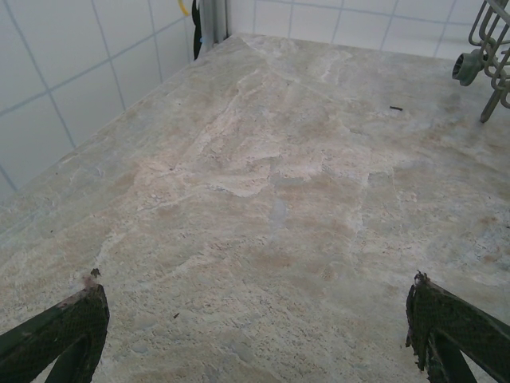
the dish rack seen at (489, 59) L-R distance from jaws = right by 233 mm
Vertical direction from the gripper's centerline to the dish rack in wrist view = up
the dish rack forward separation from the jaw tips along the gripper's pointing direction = 267 mm
